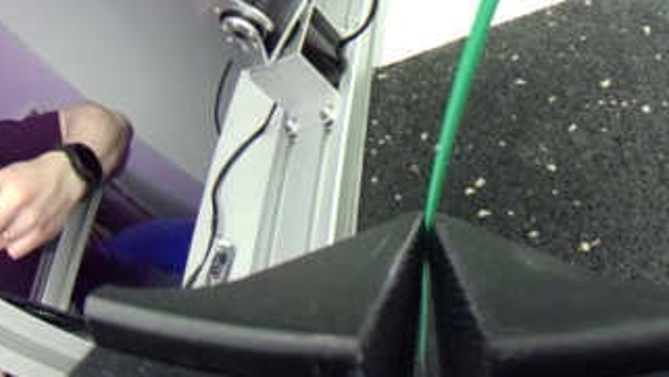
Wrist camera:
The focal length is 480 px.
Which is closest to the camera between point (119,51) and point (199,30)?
point (119,51)
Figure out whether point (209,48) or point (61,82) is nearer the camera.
point (61,82)
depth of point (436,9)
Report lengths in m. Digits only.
0.43
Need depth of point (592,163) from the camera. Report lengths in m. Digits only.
0.25
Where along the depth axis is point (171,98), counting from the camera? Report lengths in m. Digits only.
1.49
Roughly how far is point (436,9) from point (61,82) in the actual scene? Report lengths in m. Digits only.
1.18
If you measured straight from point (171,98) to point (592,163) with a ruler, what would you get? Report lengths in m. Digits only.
1.44
